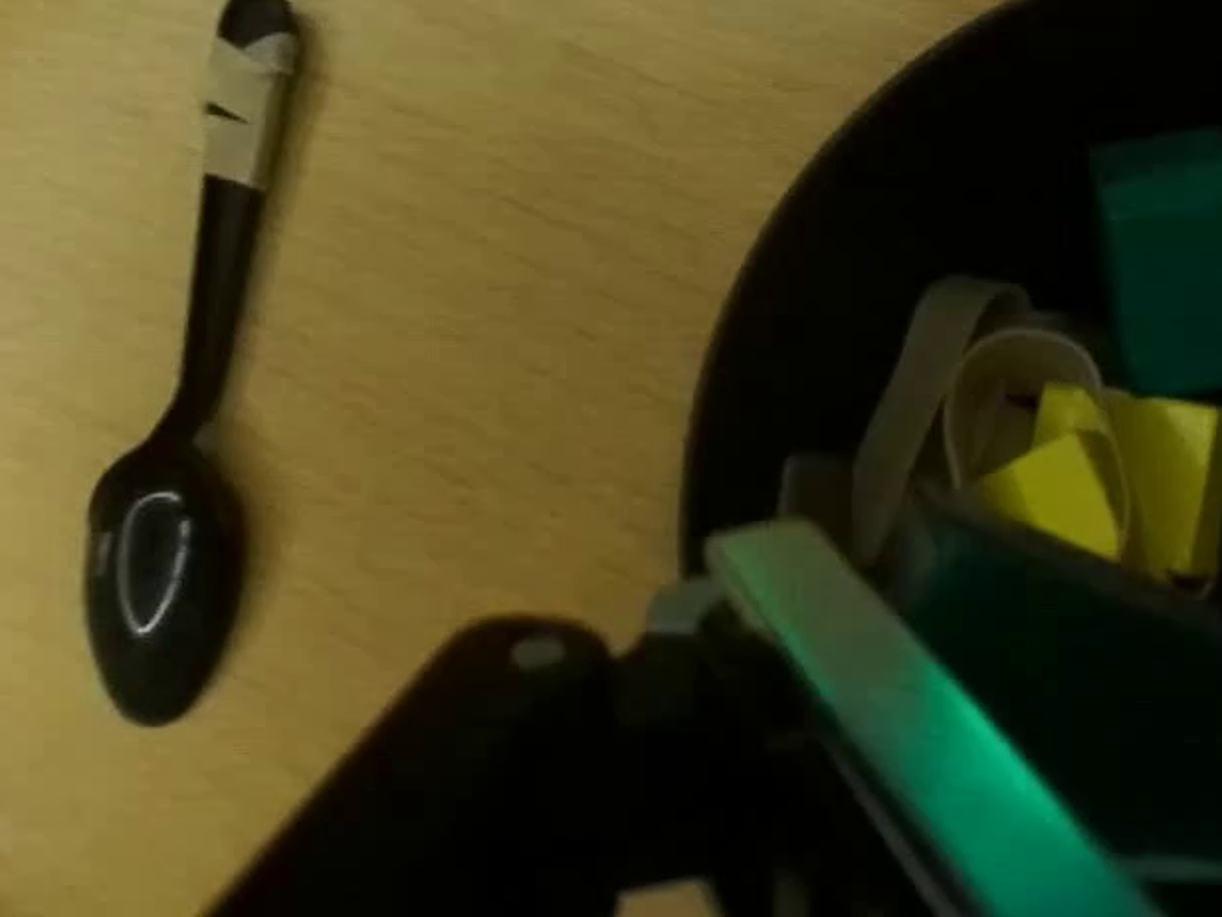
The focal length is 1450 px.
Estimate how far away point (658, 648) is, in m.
0.122
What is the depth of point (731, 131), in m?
0.297
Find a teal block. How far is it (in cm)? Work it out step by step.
Position in the image: (1181, 218)
Opposite edges: (1169, 135), (1202, 392)
Size in the image = √((1202 - 1169)² + (392 - 135)²) = 259 px
Real size ≈ 4.3 cm
Distance from the camera = focal length · real size / size in the image = 1450 · 4.3 / 259 = 24.1 cm
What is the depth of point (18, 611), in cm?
30.9
